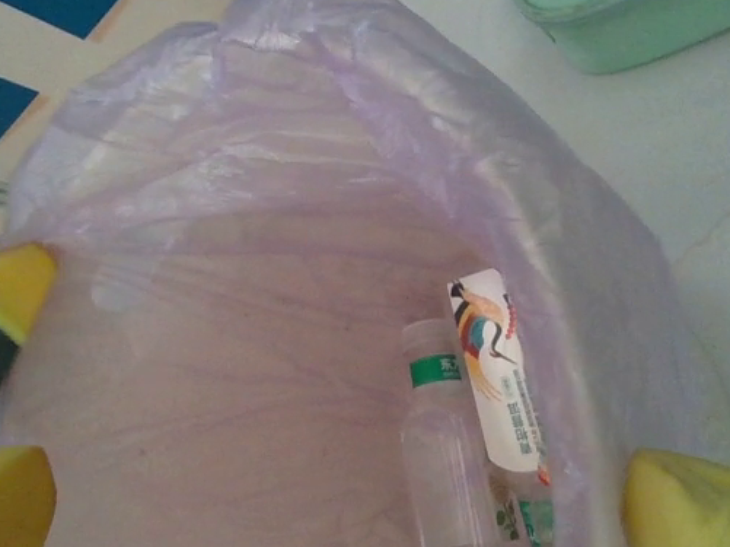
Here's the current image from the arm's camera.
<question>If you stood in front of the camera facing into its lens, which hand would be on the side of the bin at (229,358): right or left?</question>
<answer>right</answer>
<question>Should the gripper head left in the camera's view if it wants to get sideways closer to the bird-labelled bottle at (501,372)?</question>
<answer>no</answer>
